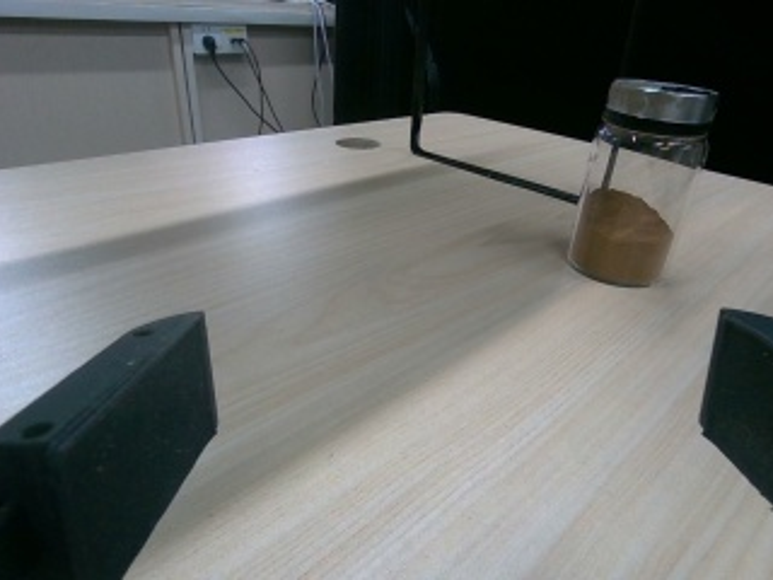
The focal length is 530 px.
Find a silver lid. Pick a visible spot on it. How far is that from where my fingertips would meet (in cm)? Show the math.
Where the fingertips would meet: at (459, 325), depth: about 11.4 cm
Silver lid: at (648, 100), depth: about 26.0 cm
Ahead = object depth - fingertip depth = 26.0 - 11.4 = 14.6 cm
Right of the fingertips: about 10.7 cm
Down from the fingertips: about -10.2 cm
Straight-line distance = sqrt(ahead^2 + right^2 + down^2) = sqrt(14.6^2 + 10.7^2 + (-10.2)^2) = 20.8 cm
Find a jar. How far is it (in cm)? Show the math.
Pixel: (648, 155)
Opposite edges: (614, 284), (667, 83)
Apparent span = sqrt((667 - 614)^2 + (284 - 83)^2) = 208 px
True span: about 10.9 cm
Depth = focal length * true span / apparent span = 530 * 10.9 / 208 = 27.8 cm
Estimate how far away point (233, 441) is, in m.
0.180
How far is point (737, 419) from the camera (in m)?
0.082
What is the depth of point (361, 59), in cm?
153.1
